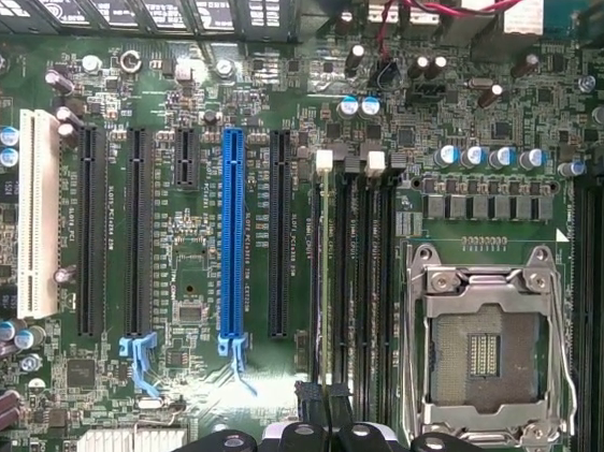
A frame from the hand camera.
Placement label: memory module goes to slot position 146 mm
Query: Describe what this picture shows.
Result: A green computer motherboard seen from above, with several long expansion slots, memory slots and a metal-framed CPU socket, and part of a black gripper at the bottom edge.
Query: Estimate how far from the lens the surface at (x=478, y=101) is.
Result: about 8 inches
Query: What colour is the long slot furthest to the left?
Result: White
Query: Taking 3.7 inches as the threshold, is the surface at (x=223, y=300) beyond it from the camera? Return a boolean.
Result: true
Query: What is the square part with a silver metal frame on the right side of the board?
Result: A CPU socket
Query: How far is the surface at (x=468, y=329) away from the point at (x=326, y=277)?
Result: about 3 inches
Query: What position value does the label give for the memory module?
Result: 146 mm
